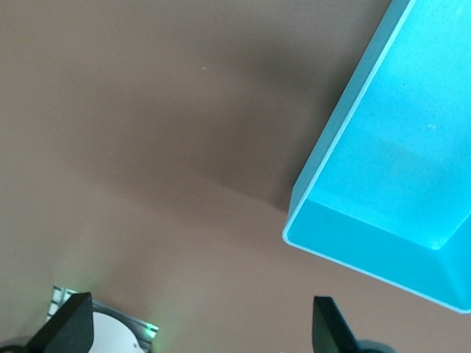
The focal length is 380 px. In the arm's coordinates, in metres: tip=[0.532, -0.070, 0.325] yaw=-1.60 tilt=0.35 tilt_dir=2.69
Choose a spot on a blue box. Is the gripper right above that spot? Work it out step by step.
Blue box: pixel (417, 186)
Going straight down, the gripper lands at: (258, 105)
Error right in the picture ≈ 0.202 m
Error up in the picture ≈ -0.098 m
Picture right, in the arm's axes = (cos(yaw), sin(yaw)) = (cos(-1.60), sin(-1.60)) = (-0.029, -1.000)
Picture up, in the arm's axes = (-sin(yaw), cos(yaw)) = (1.000, -0.029)
Move = error right × picture right + error up × picture up = 0.202 × (-0.029, -1.000) + (-0.098) × (1.000, -0.029) = (-0.104, -0.199) m
Goal = tip + move = (0.532, -0.070) + (-0.104, -0.199) = (0.428, -0.269) m
Distance to move = √((-0.104)² + (-0.199)²) = 0.225 m
Lined up (within 0.02 m)? 0.225 ≥ 0.02, so no
